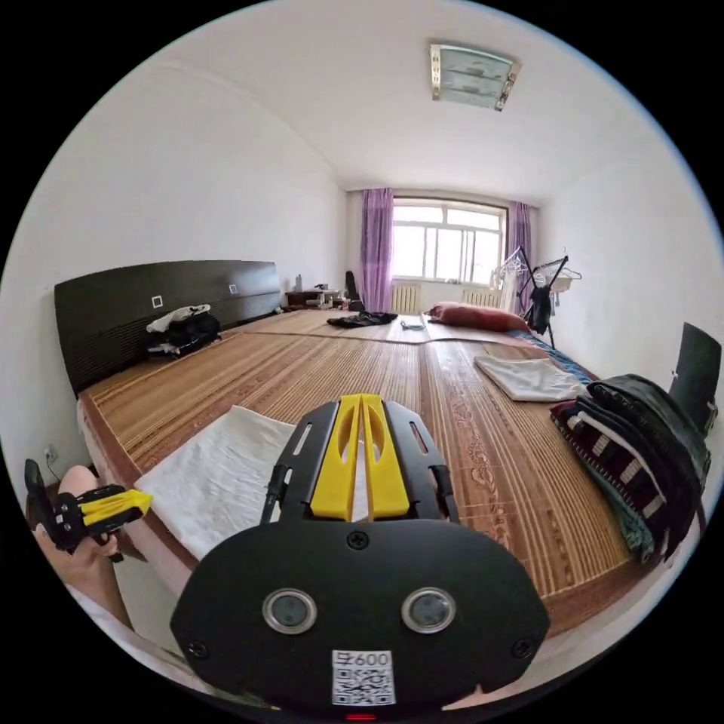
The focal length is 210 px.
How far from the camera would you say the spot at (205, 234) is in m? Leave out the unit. 1.24
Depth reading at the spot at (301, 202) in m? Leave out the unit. 2.26
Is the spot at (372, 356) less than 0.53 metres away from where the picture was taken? no
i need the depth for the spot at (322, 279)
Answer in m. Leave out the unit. 3.25
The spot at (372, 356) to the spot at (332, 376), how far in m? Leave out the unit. 0.24
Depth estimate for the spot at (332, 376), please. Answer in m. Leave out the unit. 0.72
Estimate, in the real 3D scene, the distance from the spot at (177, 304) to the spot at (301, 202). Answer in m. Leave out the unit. 2.19
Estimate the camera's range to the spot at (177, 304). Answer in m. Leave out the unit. 1.10
